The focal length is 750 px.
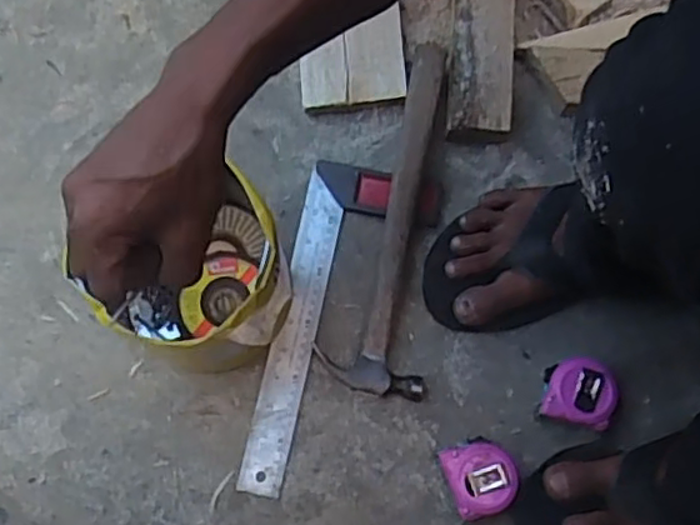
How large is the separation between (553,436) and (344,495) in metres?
0.184

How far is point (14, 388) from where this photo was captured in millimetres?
652

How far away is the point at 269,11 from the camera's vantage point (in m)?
0.388

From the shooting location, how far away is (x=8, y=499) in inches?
24.87

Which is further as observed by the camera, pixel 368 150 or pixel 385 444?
pixel 368 150

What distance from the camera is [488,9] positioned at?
27.53 inches

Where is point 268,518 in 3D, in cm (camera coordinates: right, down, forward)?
(-6.8, 21.3, 62.3)

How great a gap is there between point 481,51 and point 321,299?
0.893ft

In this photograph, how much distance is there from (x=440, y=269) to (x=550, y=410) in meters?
0.150

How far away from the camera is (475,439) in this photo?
621 millimetres

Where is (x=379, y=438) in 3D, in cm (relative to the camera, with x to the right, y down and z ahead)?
(2.5, 15.0, 63.9)

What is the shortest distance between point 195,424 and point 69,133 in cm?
30.4

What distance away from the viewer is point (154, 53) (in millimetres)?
733

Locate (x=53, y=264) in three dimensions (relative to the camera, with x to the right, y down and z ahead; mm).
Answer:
(-270, 2, 679)

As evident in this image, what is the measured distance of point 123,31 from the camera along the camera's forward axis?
0.741 meters

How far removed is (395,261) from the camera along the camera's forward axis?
65.4cm

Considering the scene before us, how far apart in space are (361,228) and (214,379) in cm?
18.9

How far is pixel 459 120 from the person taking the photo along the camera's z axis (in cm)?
68.1

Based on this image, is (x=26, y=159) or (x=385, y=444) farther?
(x=26, y=159)

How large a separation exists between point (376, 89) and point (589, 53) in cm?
20.2
